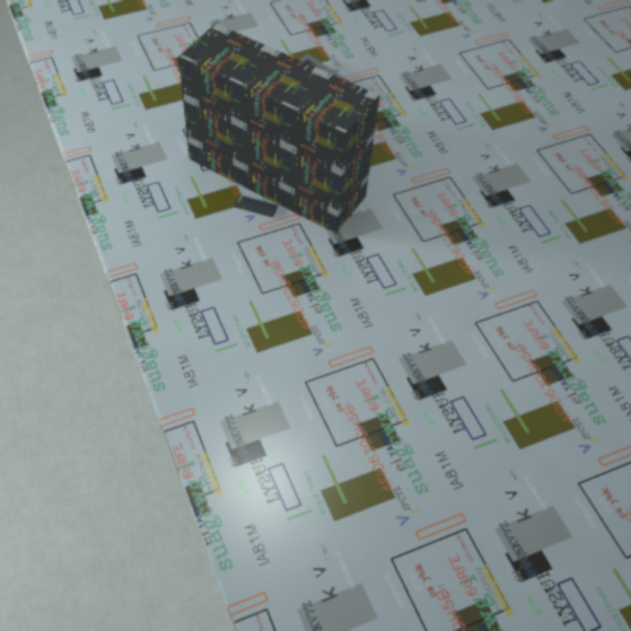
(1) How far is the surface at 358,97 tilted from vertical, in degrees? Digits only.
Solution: 90
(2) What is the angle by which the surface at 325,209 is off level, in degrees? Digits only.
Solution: 90
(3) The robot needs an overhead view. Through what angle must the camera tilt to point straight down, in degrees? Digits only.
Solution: 34
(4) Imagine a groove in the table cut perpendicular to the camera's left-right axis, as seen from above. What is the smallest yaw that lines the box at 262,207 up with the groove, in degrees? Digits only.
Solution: 76
